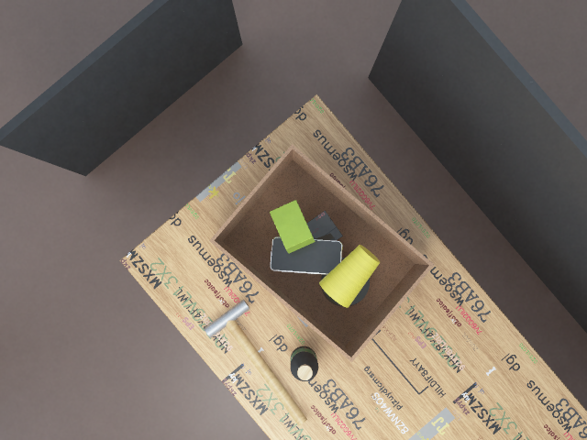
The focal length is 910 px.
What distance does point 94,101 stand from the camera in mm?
2115

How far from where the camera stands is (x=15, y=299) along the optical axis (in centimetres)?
267.9

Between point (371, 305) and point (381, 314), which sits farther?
point (371, 305)

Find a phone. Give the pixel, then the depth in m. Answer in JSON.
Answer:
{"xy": [306, 257], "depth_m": 1.919}

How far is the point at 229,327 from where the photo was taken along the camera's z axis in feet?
6.685

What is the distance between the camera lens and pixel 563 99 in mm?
2701

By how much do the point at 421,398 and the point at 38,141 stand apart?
1.047 metres

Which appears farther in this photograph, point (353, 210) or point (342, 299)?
point (353, 210)

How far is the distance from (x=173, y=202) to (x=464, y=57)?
3.830ft

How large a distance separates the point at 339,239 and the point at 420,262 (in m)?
0.212

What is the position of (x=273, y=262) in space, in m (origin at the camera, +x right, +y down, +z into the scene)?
(-0.042, 0.090, 1.926)

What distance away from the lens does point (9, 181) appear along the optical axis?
8.829 ft

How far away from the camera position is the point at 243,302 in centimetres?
203.9

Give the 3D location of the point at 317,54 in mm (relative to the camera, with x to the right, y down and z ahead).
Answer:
(72, -492, 2705)

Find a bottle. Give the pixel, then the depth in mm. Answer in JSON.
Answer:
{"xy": [304, 364], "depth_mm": 1852}

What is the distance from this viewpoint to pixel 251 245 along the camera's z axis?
2065 mm

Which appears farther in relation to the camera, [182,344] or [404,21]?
[182,344]

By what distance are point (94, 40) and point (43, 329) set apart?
86.8cm

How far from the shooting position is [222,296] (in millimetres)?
2064
